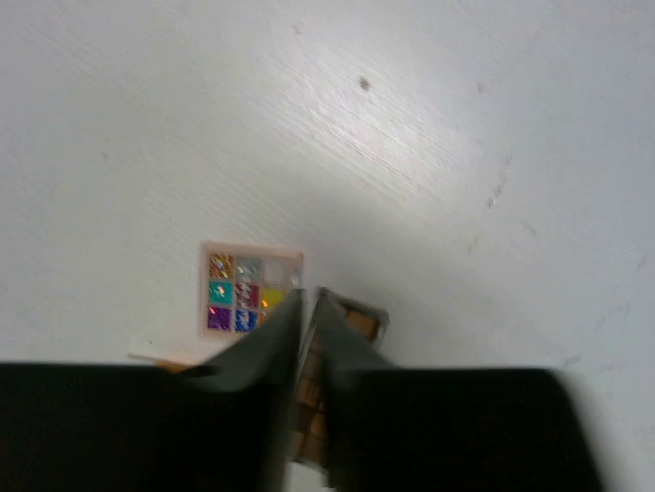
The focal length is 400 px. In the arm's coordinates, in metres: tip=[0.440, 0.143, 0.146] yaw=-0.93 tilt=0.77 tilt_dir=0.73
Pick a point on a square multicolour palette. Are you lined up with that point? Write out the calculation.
Square multicolour palette: at (247, 281)
Where the gripper would land if lowered vertically: (334, 252)
Gap right in the picture ≈ -0.063 m
Gap up in the picture ≈ -0.022 m
Picture right, in the arm's axes = (cos(yaw), sin(yaw)) = (cos(-0.93), sin(-0.93)) = (0.598, -0.802)
Picture up, in the arm's axes = (-sin(yaw), cos(yaw)) = (0.802, 0.598)
Move = gap right * picture right + gap up * picture up = -0.063 * (0.598, -0.802) + (-0.022) * (0.802, 0.598) = (-0.055, 0.037) m
Target = tip + move = (0.440, 0.143) + (-0.055, 0.037) = (0.385, 0.180) m
Length of the move = sqrt((-0.055)^2 + 0.037^2) = 0.066 m
Lined up (within 0.02 m)? 0.066 >= 0.02, so no
